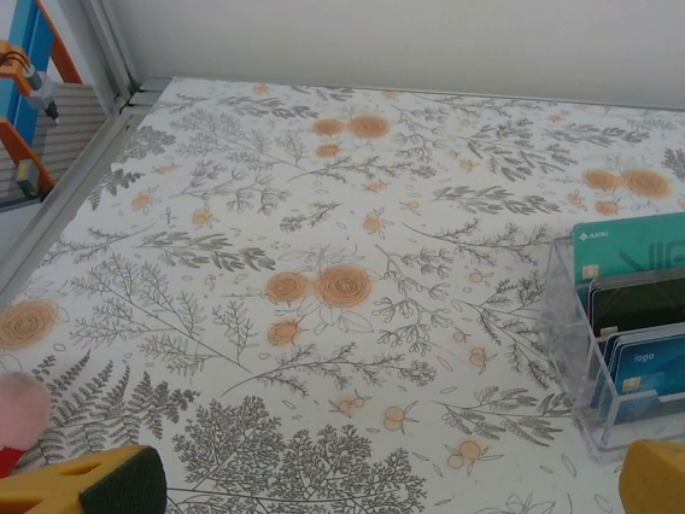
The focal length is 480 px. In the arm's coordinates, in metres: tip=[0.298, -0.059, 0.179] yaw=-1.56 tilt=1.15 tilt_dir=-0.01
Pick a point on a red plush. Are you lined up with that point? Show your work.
Red plush: pixel (25, 401)
Going straight down, the gripper lands: below the picture
Error right in the picture ~ -0.183 m
Error up in the picture ~ 0.080 m
Picture right, in the arm's axes = (cos(yaw), sin(yaw)) = (cos(-1.56), sin(-1.56)) = (0.011, -1.000)
Picture up, in the arm's axes = (-sin(yaw), cos(yaw)) = (1.000, 0.011)
Move = error right * picture right + error up * picture up = -0.183 * (0.011, -1.000) + 0.080 * (1.000, 0.011) = (0.078, 0.184) m
Target = tip + move = (0.298, -0.059) + (0.078, 0.184) = (0.376, 0.125) m
Length of the move = sqrt(0.078**2 + 0.184**2) = 0.200 m
Lined up (within 0.02 m)? 0.200 >= 0.02, so no
